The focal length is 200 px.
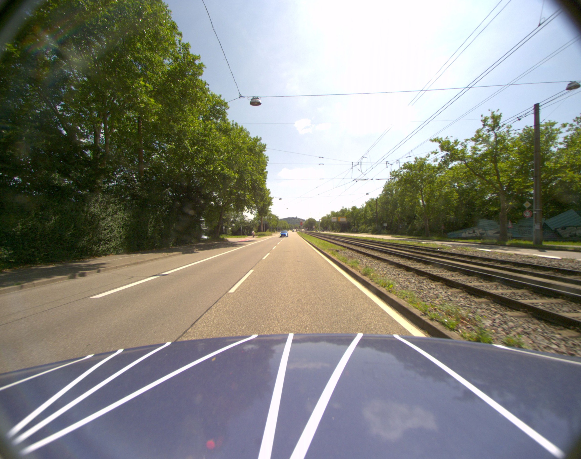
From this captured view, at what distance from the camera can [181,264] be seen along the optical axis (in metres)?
11.4

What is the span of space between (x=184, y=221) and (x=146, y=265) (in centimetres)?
1210

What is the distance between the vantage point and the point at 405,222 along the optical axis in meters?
70.8

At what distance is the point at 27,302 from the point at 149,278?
2.86 meters

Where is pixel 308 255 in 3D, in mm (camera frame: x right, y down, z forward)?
(1098, 1518, 12963)

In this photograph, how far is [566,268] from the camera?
25.0ft

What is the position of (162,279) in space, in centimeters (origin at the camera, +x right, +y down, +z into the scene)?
(-480, 179, 760)

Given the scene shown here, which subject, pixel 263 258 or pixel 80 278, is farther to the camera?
pixel 263 258

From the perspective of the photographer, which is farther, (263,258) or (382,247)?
(382,247)

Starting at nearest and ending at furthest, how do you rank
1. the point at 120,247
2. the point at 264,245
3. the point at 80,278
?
the point at 80,278
the point at 120,247
the point at 264,245

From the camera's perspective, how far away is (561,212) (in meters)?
29.0

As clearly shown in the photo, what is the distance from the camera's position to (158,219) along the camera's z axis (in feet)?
56.7

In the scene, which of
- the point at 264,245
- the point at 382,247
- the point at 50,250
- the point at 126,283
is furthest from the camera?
the point at 264,245

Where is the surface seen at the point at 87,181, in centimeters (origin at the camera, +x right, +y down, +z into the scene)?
(-1290, -319, 1290)

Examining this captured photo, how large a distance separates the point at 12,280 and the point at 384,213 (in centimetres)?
7612

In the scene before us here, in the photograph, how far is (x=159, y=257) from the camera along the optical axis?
1346cm

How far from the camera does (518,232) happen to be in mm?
31764

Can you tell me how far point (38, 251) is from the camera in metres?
9.44

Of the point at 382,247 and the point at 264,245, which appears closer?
the point at 382,247

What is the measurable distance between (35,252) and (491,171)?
107 ft

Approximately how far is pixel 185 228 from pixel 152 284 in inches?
664

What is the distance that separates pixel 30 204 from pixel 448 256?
827 inches

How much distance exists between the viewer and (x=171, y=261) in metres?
12.4
